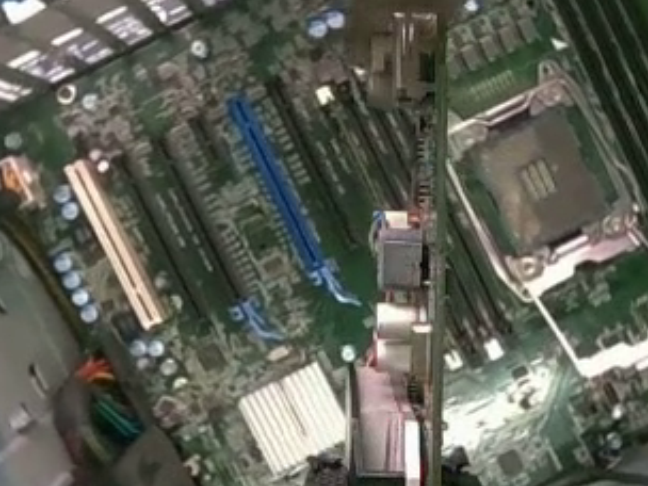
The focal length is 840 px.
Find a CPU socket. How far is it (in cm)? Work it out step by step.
Location: (538, 177)
Endpoints: (502, 104), (582, 264)
Size in pixels = √((582 - 502)² + (264 - 104)²) = 179 px
True size ≈ 8.7 cm
Distance from the camera = focal length · true size / size in pixels = 840 · 8.7 / 179 = 40.8 cm
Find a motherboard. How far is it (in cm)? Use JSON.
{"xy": [207, 182], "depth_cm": 40.8}
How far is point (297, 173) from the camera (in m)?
0.408
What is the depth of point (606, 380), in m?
0.417
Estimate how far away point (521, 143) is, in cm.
40.9
